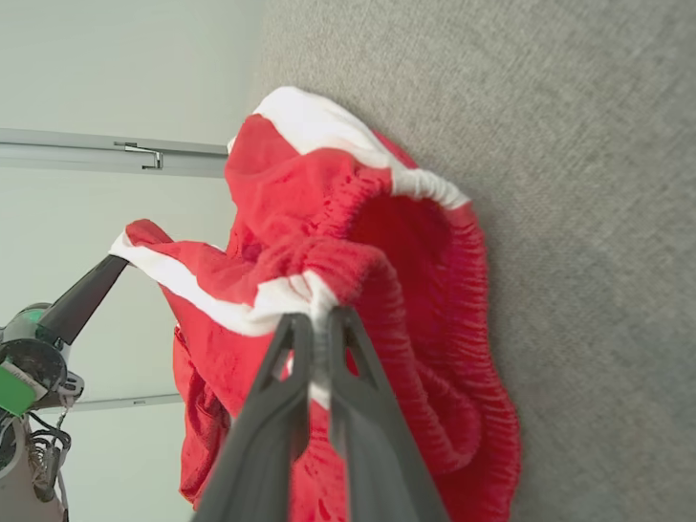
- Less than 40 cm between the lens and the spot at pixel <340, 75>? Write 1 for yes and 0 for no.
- 1
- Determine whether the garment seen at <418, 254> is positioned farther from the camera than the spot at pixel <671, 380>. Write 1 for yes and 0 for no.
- 1
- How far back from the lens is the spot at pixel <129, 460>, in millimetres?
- 1280 mm
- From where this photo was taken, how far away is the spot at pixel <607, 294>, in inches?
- 4.5 in
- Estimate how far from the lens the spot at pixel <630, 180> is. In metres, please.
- 0.106 m
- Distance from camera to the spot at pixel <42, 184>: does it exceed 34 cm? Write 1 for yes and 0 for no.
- 1
